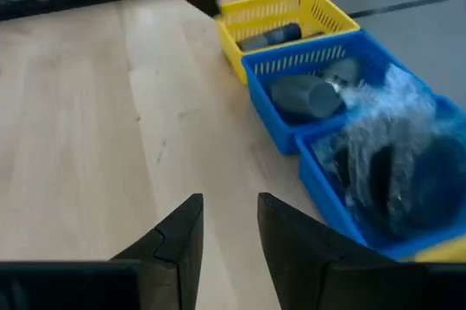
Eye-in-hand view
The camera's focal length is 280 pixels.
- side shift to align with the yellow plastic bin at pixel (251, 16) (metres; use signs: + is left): -0.057
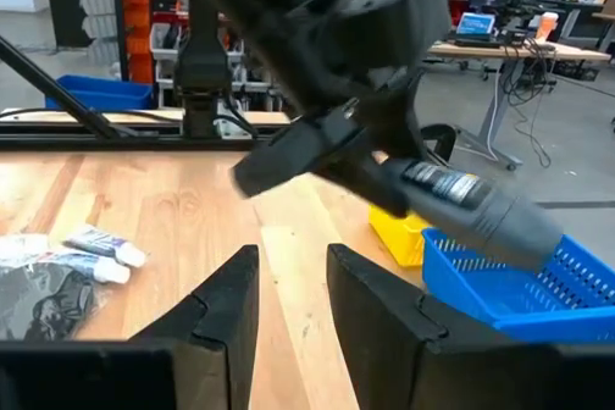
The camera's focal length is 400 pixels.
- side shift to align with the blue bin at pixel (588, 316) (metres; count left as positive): -0.247
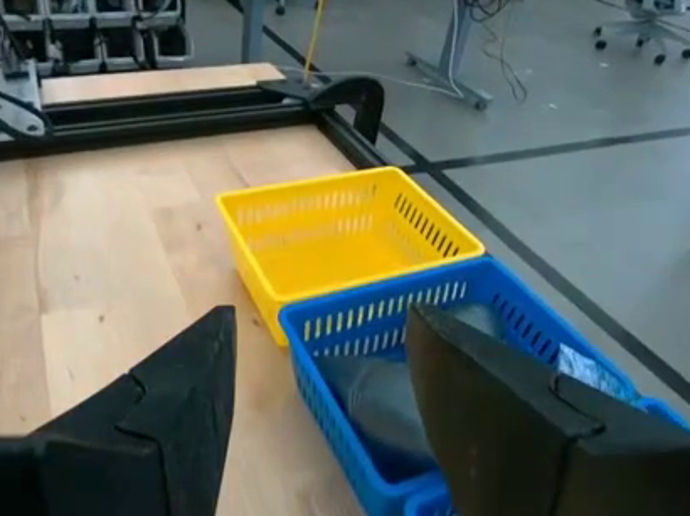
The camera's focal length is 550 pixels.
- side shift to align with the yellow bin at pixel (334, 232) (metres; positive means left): -0.042
